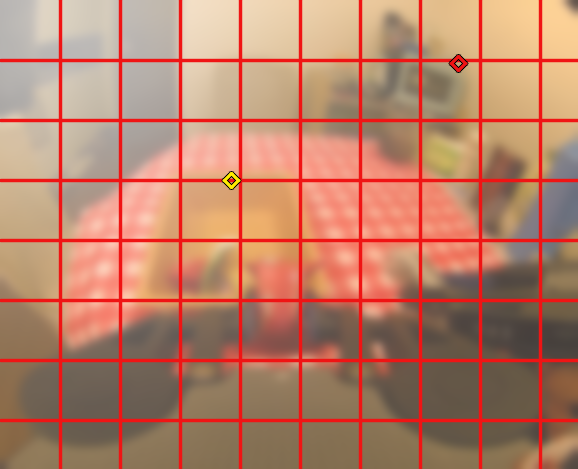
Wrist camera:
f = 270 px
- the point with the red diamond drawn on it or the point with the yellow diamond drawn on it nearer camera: The point with the yellow diamond drawn on it
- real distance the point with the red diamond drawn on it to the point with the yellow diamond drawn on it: 160 cm
